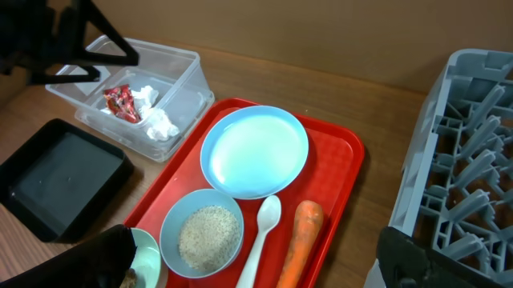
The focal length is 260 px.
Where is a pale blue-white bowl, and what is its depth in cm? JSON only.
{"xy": [255, 144], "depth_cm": 46.2}
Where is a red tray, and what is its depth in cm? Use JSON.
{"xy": [323, 183], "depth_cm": 39.7}
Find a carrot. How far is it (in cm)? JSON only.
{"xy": [309, 217], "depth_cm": 33.8}
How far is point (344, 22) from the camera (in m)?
0.42
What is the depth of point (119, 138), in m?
0.54
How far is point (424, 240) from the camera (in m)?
0.33
